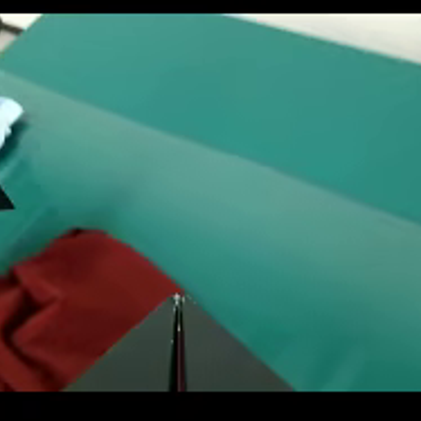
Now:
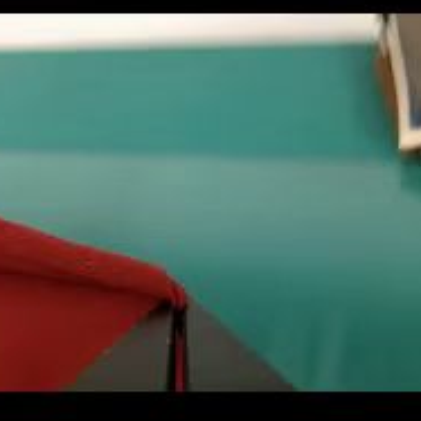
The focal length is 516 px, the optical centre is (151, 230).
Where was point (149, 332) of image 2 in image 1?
on the gripper
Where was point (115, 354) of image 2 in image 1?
on the gripper
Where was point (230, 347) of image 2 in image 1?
on the gripper
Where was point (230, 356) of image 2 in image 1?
on the gripper
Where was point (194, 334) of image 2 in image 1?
on the gripper
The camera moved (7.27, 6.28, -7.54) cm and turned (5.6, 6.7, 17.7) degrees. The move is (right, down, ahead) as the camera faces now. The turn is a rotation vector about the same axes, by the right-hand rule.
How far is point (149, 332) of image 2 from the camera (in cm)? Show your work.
In image 1: it moves with the camera, so can't triangulate
Estimated depth ≈ 13.6 cm
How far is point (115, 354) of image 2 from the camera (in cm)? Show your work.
In image 1: it moves with the camera, so can't triangulate
Estimated depth ≈ 12.3 cm
